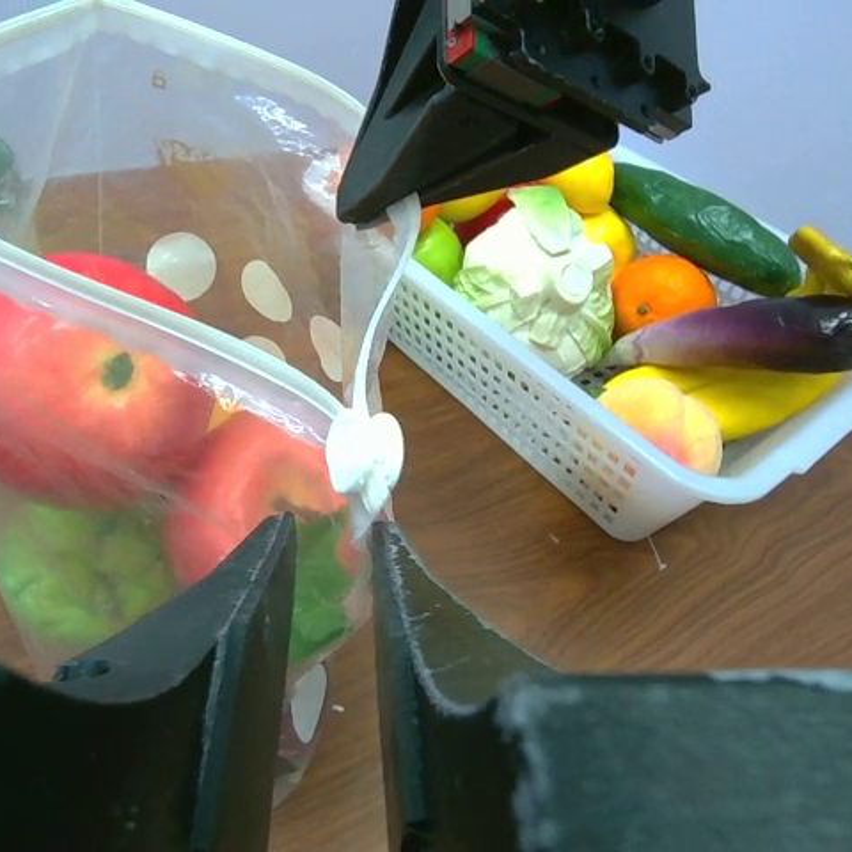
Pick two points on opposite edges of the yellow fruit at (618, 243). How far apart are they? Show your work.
True span ~ 4.6 cm
Edge pixels: (593, 214), (633, 260)
Apparent span = sqrt((633 - 593)**2 + (260 - 214)**2) = 61 px
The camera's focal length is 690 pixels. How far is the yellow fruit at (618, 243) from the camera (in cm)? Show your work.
Depth = focal length * true span / apparent span = 690 * 4.6 / 61 = 52.0 cm
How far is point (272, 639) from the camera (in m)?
0.126
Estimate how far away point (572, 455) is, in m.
0.398
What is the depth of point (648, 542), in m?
0.418
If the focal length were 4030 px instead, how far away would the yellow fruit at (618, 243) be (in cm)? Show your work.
Depth = focal length * true span / apparent span = 4030 * 4.6 / 61 = 303.9 cm
